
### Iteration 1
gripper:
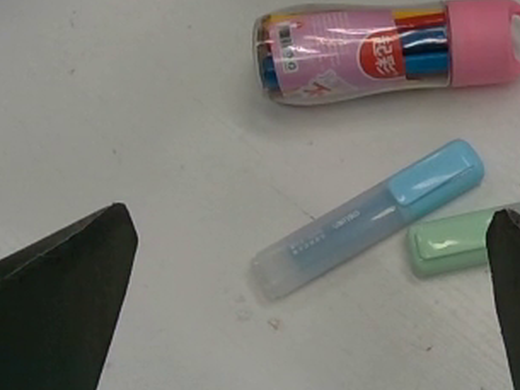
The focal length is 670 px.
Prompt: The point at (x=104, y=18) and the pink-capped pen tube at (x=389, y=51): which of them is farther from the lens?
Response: point at (x=104, y=18)


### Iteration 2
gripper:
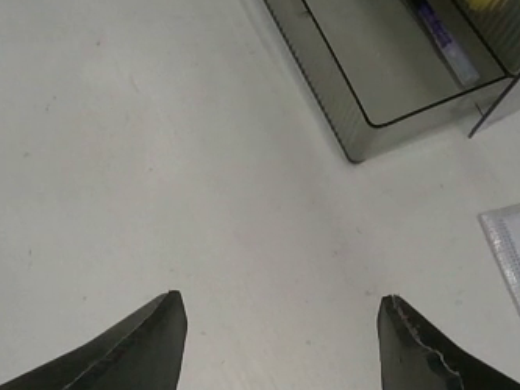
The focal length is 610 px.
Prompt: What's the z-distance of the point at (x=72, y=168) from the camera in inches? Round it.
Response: 15

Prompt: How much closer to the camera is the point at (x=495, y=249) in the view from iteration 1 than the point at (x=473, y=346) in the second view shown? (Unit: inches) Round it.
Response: 8


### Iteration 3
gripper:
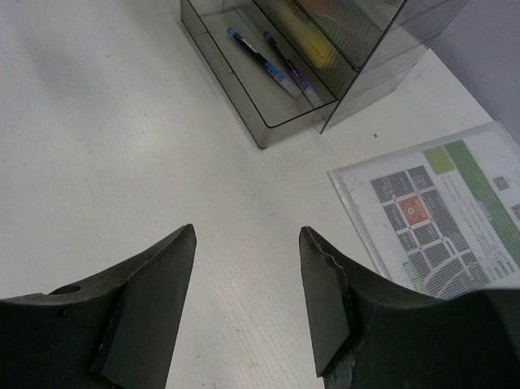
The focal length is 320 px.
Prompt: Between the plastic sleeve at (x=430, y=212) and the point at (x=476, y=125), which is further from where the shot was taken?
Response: point at (x=476, y=125)


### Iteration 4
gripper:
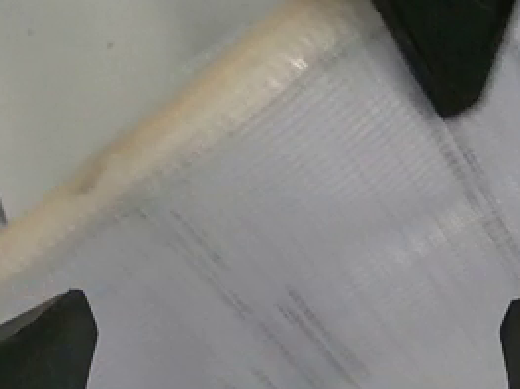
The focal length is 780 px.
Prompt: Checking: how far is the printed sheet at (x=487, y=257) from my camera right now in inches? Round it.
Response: 10

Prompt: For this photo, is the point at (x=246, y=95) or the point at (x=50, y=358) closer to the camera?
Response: point at (x=50, y=358)

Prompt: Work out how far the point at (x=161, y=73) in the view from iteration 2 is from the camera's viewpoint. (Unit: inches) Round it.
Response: 16

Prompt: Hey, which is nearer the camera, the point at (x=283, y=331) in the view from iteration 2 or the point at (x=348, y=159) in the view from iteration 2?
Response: point at (x=283, y=331) in the view from iteration 2

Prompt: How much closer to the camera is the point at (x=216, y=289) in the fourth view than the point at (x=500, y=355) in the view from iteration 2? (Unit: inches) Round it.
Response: 5

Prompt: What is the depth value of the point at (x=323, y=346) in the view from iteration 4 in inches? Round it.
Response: 10

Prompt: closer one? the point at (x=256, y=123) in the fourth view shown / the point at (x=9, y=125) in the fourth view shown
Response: point at (x=256, y=123) in the fourth view shown

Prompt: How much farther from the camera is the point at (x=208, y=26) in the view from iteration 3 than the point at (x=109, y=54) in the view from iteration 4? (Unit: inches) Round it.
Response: 4

